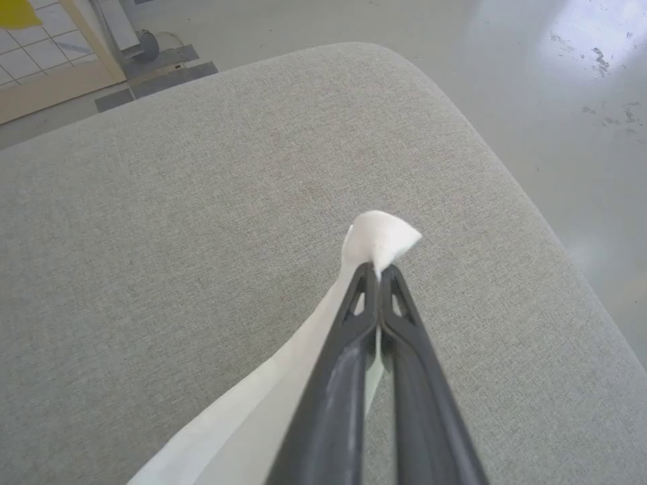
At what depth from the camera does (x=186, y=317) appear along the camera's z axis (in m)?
0.214

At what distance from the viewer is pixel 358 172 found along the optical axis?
0.261m

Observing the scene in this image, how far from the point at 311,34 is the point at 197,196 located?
74.6 cm

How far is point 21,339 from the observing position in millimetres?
209

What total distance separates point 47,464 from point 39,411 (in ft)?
0.092

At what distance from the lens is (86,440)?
0.618 feet

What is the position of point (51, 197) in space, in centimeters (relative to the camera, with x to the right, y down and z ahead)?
(-19.2, -3.2, 25.3)

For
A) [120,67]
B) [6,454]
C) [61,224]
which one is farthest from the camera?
[120,67]

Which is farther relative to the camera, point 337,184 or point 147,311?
point 337,184

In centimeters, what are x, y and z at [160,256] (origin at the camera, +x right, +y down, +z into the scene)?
(-10.6, 0.9, 23.1)

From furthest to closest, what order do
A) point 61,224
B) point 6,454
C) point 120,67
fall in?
1. point 120,67
2. point 61,224
3. point 6,454

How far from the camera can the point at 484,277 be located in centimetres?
22.8

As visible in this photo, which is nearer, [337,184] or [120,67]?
[337,184]

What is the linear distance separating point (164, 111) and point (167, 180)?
0.076m

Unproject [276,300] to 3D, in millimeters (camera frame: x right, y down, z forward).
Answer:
(-29, 38, 218)

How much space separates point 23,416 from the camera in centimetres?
19.2

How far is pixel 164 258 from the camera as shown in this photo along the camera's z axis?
23.0 centimetres

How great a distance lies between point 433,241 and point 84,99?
0.810 metres

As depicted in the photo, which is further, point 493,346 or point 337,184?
point 337,184

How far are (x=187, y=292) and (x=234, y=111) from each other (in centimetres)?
15.9

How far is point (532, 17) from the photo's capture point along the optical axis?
0.839 meters

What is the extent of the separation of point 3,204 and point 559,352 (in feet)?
1.324

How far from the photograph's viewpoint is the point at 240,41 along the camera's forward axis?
80.6 centimetres
